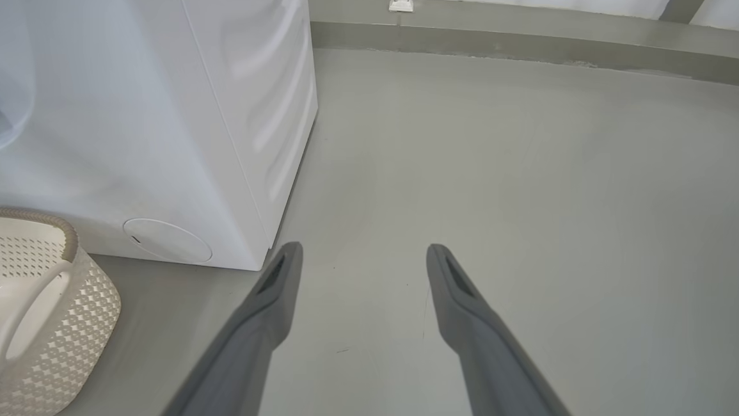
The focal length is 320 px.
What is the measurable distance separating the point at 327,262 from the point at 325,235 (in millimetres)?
47

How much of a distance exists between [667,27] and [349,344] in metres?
1.230

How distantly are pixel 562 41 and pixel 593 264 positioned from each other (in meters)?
0.642

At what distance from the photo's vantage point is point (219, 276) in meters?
0.433

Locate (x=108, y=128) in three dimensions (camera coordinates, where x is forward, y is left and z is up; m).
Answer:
(0.236, 0.211, 0.064)

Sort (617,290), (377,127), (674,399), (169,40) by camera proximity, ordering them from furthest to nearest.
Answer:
(377,127)
(617,290)
(674,399)
(169,40)

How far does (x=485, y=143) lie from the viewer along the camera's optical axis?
618 mm

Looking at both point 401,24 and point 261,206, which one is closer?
point 261,206

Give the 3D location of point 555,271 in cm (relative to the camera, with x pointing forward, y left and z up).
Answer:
(44.5, -25.6, -8.8)

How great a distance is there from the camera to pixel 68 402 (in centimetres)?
31.8

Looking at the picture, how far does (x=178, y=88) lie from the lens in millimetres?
215

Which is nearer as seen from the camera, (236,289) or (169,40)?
(169,40)

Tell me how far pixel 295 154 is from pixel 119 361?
37.0 centimetres

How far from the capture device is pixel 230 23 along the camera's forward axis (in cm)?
26.9

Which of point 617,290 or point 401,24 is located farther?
point 401,24

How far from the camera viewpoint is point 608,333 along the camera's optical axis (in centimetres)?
39.1

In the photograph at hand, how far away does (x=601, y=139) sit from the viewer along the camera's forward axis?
634 millimetres

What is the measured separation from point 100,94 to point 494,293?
46.1 cm

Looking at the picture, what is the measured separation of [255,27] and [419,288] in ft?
1.214

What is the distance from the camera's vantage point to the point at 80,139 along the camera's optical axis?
247 mm

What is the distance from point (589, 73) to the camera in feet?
2.642

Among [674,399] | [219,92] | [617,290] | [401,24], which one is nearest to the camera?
[219,92]

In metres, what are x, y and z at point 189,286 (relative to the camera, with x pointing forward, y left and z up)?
(0.423, 0.250, -0.110)
